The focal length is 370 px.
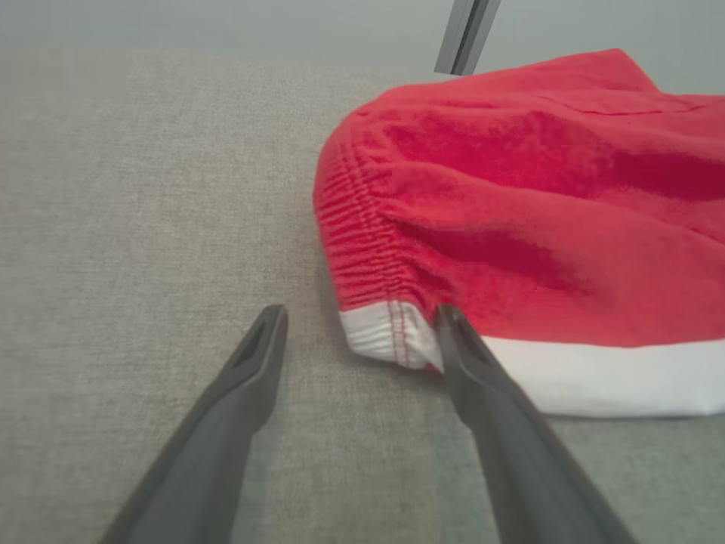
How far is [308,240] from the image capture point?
14.6cm

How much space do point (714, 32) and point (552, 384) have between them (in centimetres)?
81.2

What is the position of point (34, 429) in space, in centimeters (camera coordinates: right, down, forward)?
(-8.5, 4.1, 9.2)

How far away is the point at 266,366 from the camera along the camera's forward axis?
0.084 metres

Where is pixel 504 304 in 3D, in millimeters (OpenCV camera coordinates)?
(45, 11, 117)

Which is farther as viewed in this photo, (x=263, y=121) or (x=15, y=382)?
(x=263, y=121)

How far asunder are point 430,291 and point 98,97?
0.669 ft

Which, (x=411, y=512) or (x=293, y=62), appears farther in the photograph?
(x=293, y=62)

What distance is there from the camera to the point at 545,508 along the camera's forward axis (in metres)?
0.053

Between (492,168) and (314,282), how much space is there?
0.072m

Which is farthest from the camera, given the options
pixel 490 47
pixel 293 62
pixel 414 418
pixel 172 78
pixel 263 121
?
pixel 490 47

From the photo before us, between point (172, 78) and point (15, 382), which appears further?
point (172, 78)

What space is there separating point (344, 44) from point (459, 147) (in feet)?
1.669

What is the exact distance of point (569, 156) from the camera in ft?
0.423

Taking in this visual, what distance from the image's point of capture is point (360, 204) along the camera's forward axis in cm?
10.4

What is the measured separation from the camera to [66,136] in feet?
0.548

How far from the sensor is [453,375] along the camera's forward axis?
8.6 centimetres

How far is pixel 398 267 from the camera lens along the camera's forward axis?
0.336ft

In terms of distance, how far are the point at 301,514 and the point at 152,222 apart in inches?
4.47

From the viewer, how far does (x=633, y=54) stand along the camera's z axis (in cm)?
59.0

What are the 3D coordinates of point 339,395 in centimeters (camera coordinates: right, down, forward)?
(-0.7, 3.7, 11.0)

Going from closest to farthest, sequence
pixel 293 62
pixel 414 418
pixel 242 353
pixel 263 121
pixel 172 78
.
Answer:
pixel 242 353 < pixel 414 418 < pixel 263 121 < pixel 172 78 < pixel 293 62

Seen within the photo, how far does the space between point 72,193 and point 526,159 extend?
169 mm
